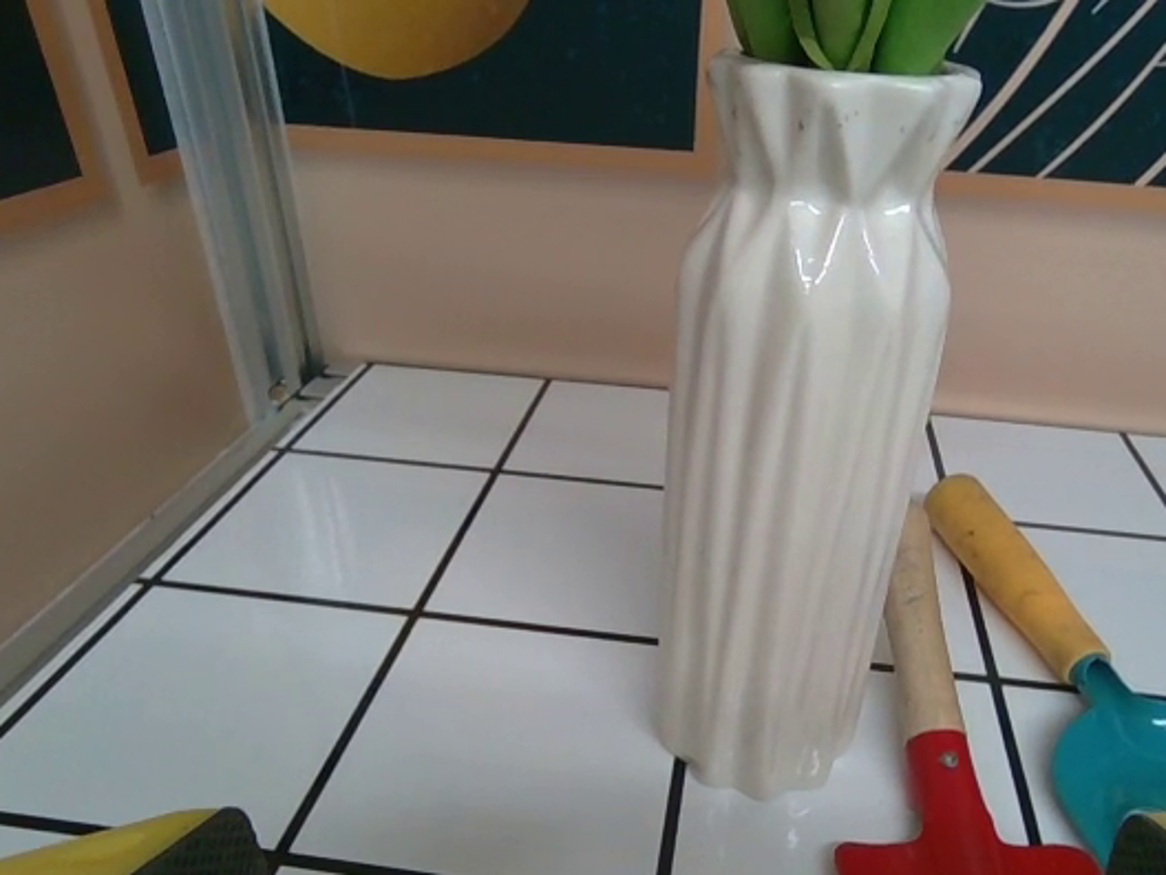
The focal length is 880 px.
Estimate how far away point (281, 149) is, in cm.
45.8
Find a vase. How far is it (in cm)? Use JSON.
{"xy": [815, 288], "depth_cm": 16.5}
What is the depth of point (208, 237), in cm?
44.0
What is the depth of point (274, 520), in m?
0.350
